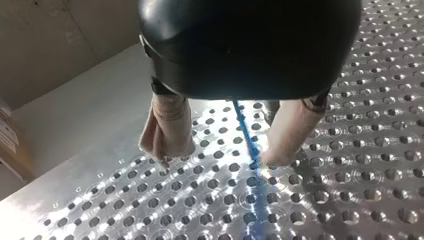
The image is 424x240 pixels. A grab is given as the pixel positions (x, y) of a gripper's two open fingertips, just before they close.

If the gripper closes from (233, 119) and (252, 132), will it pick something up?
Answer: No

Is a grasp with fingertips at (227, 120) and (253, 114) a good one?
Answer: Yes

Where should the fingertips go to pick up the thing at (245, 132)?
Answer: [[227, 130], [258, 121]]

